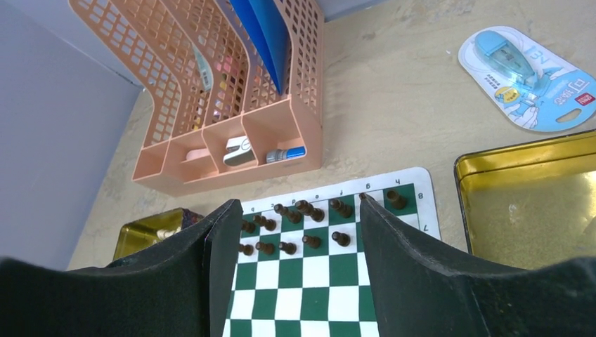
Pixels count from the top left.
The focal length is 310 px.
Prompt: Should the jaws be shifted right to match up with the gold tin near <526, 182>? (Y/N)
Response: Y.

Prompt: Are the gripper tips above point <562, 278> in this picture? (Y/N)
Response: Y.

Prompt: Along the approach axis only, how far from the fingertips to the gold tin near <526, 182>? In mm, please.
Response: 94 mm.

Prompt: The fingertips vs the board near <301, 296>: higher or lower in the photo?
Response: Higher.

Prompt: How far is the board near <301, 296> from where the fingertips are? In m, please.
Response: 0.261 m.

